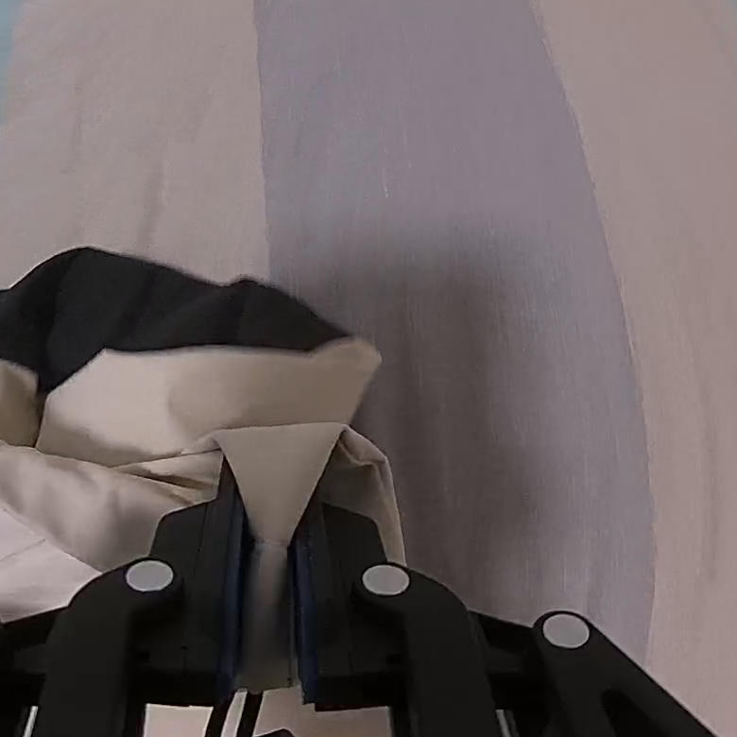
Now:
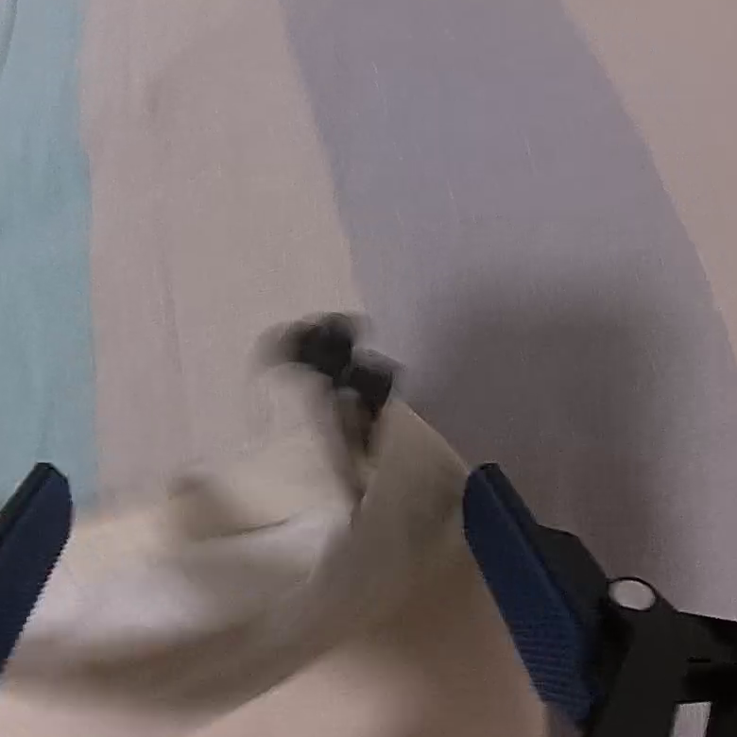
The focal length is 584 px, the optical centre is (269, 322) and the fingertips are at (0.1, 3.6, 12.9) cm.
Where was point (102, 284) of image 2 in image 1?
[18, 70]
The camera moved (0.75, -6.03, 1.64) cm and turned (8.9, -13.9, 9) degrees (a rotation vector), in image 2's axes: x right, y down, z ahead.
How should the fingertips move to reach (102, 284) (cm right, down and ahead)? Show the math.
Match in image 1: (18, 70)
Lens distortion: too large to triangulate
Depth by eye ≈ 31.5 cm
Right of the camera ≈ -9.3 cm
Down from the camera ≈ -2.1 cm
From the fingertips = (right, down, depth) - fingertips = (-9.3, -2.1, 31.5) - (0.1, 3.6, 12.9) = (-9.4, -5.7, 18.6) cm
Is that point where the fingertips would close? no
